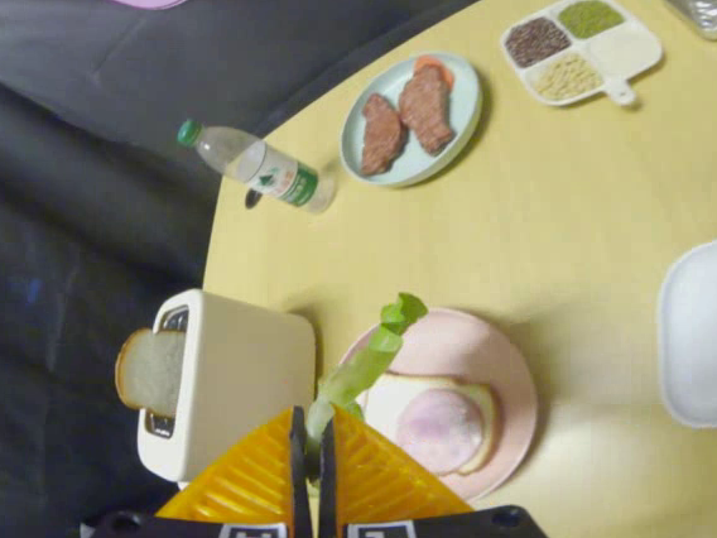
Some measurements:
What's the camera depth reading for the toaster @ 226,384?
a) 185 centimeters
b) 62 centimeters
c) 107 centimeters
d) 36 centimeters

d

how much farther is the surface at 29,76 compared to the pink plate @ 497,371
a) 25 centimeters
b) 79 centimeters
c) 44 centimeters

a

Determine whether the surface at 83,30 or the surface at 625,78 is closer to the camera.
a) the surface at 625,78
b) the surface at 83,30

a

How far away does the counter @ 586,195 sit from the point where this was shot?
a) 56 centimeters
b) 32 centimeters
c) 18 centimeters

b

